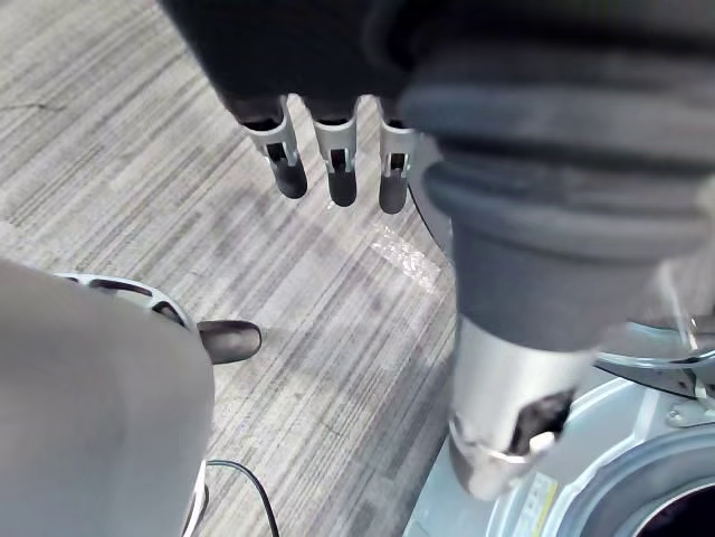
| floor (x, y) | (145, 168) |
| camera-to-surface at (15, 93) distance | 52.6 cm |
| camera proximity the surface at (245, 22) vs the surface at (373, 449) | the surface at (245, 22) |
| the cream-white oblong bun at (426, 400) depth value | cream-white oblong bun not visible |
